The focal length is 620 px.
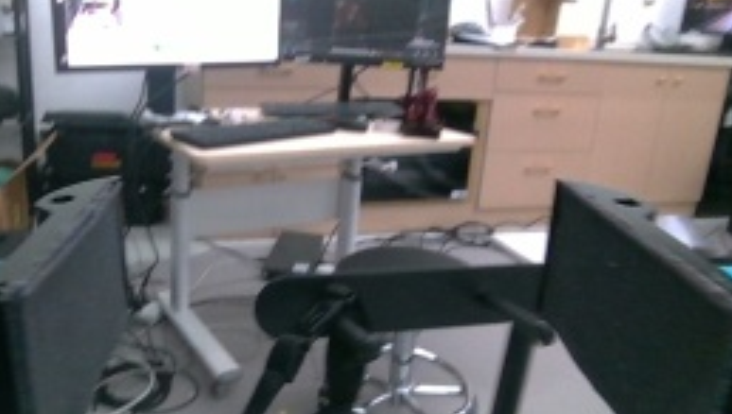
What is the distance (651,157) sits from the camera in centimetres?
325.4

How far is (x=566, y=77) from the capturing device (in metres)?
2.950

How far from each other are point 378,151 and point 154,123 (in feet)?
1.810

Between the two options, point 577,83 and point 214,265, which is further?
point 577,83

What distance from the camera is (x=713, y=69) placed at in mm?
3254

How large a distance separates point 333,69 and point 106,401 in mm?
1574

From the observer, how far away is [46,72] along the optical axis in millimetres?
2632

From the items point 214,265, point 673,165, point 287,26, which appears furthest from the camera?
point 673,165

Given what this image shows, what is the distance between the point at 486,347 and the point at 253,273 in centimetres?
86.5

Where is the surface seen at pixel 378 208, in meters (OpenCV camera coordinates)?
(0.047, 0.005, 2.806)

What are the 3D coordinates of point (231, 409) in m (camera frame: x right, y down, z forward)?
(-0.343, 0.513, 1.537)

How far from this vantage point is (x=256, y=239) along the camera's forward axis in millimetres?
2661

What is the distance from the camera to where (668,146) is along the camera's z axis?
3.275 meters

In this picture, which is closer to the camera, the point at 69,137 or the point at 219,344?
the point at 219,344

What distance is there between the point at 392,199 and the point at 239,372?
1.376 meters

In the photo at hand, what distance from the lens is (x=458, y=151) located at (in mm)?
2917

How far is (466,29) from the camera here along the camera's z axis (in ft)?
9.521

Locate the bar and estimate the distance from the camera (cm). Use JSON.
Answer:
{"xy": [384, 296], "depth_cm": 23.3}
